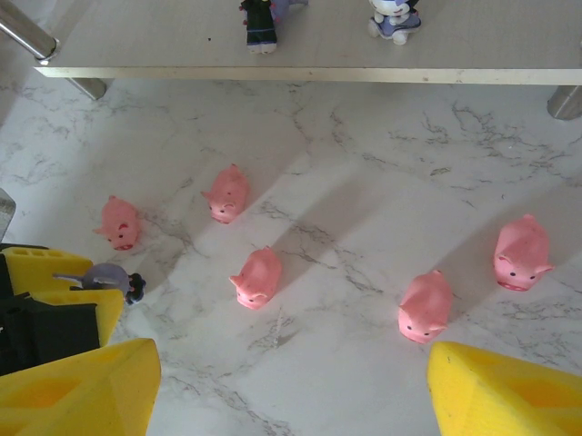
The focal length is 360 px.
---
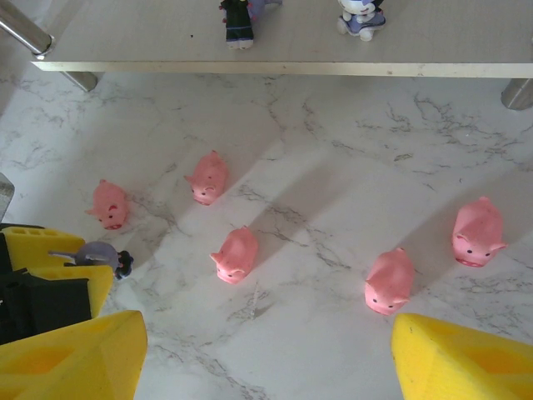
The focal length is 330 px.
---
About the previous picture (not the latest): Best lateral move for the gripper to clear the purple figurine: left.
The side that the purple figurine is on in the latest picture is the right.
